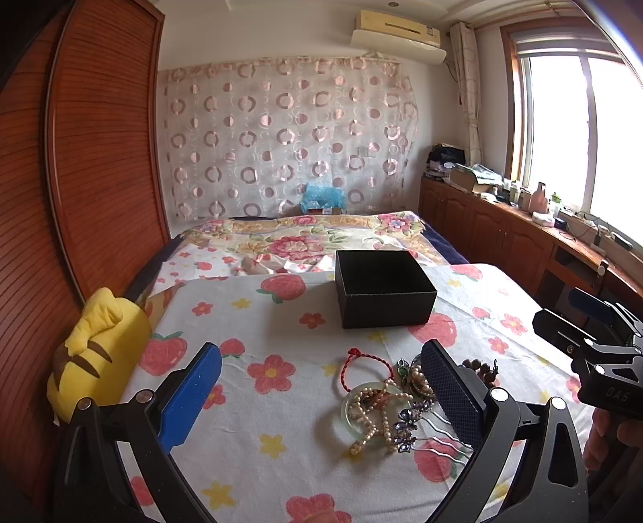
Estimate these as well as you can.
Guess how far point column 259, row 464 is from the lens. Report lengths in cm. It's 16.8 centimetres away.
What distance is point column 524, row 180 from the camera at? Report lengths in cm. It's roughly 142.6 centimetres from the lens.
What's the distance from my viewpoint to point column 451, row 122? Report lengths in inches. It's roughly 73.3 inches from the lens.
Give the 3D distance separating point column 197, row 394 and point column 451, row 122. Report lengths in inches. ~106.9 inches
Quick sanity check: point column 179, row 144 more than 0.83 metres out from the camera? Yes.
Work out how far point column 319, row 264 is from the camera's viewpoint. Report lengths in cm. 101.1 centimetres.
